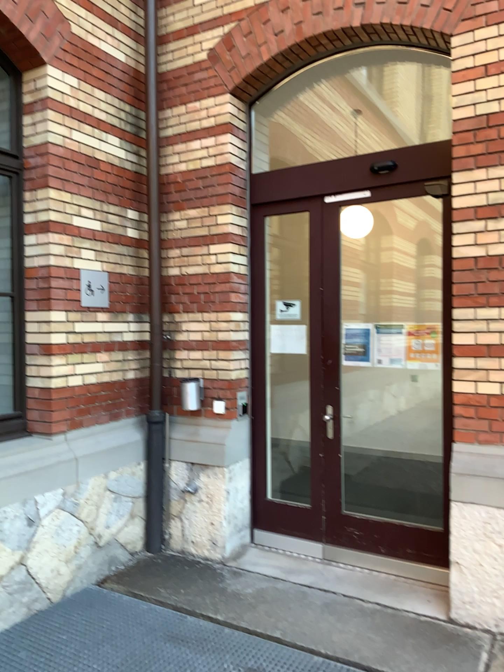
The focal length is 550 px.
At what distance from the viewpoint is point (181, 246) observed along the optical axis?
4.15 m

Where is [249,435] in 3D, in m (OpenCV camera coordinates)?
(-0.01, 0.81, 4.18)

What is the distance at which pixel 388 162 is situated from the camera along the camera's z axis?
3.64 meters

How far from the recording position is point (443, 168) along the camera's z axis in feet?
11.4

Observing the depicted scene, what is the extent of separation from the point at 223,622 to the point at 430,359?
2.01 metres

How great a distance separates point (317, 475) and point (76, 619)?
69.5 inches

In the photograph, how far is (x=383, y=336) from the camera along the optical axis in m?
3.77

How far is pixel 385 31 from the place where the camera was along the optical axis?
3.44 meters

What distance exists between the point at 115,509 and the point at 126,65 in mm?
3239

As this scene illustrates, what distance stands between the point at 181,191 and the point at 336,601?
116 inches

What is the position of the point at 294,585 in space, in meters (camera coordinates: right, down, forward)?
(0.27, 1.60, 3.45)

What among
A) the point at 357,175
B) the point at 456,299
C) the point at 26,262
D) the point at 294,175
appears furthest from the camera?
the point at 294,175

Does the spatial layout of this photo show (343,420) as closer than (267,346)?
Yes

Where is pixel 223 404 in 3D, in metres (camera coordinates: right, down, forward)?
(-0.20, 0.54, 3.97)

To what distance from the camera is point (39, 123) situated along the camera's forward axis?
353 centimetres

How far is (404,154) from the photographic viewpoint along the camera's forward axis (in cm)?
359

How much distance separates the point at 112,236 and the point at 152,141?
81 centimetres

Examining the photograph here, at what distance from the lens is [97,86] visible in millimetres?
3873

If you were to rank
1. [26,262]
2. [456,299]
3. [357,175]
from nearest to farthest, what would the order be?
[456,299] → [26,262] → [357,175]

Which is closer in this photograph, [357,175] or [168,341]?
[357,175]

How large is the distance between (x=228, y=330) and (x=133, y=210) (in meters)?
1.20

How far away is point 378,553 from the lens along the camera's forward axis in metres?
3.72

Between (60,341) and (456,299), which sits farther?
(60,341)
